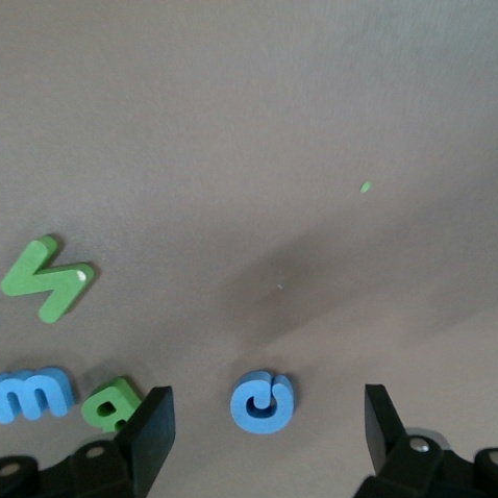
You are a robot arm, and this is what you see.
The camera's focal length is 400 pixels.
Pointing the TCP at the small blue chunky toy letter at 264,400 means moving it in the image down.
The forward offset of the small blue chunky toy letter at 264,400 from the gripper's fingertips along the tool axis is 3 centimeters.
